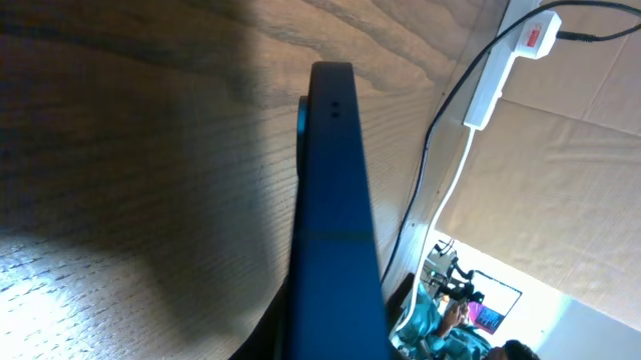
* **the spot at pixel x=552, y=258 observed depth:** 0.791 m.
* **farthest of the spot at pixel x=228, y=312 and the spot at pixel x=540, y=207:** The spot at pixel x=540, y=207.
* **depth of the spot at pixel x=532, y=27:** 0.355 m.
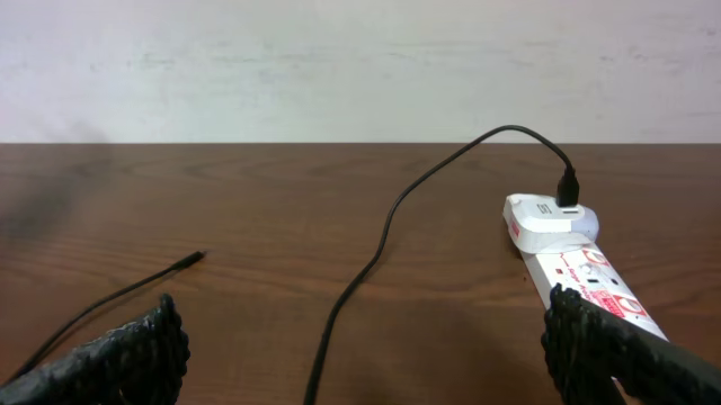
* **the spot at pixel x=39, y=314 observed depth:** 0.326 m.
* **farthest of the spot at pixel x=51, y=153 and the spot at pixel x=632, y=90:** The spot at pixel x=51, y=153.
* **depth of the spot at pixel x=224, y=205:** 0.468 m.
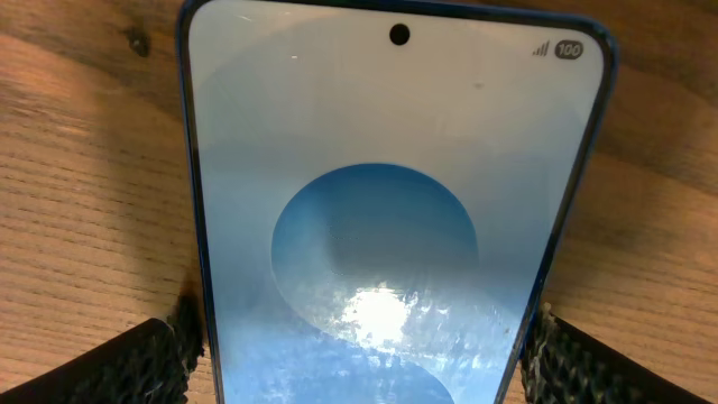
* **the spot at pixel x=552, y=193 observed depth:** 0.072 m.
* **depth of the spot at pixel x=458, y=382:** 0.092 m.
